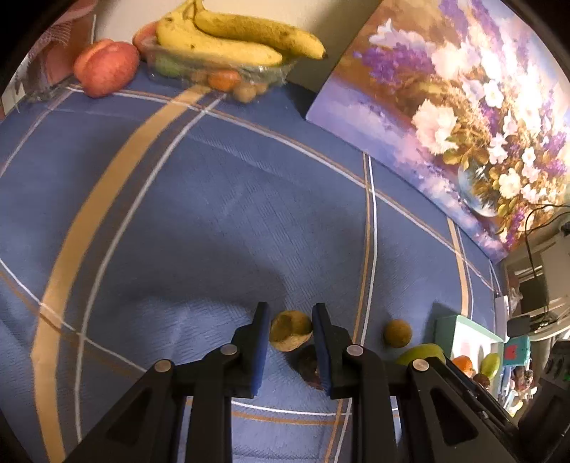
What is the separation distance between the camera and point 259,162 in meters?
0.177

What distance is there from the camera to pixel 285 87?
247 millimetres

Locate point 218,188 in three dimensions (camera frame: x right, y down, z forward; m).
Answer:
(-0.053, -0.046, 0.154)

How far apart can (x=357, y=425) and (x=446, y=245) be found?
12.43 inches

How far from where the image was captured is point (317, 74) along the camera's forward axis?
0.803ft

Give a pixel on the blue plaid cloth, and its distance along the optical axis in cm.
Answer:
(214, 214), 14.6 cm

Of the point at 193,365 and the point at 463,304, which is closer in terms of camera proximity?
the point at 193,365

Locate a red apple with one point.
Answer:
(105, 68)

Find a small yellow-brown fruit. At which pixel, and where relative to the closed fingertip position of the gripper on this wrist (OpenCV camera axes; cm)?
(290, 335), offset (0.2, 1.1, -1.8)

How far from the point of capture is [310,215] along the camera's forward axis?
17.8 centimetres

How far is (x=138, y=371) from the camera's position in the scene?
9.3 centimetres

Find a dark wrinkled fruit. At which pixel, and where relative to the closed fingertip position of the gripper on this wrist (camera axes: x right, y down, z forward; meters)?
[310,367], offset (0.014, 0.038, -0.009)

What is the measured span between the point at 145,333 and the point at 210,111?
0.674ft

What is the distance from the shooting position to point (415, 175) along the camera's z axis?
26.4cm

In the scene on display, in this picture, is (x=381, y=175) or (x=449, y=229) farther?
(x=449, y=229)

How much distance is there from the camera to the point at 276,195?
17.2cm

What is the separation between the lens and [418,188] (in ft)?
0.914

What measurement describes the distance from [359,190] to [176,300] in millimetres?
197

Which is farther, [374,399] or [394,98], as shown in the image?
[394,98]

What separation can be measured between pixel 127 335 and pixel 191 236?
7.8 centimetres

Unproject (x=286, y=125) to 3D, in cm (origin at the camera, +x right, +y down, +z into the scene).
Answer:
(-0.2, -13.8, 21.2)
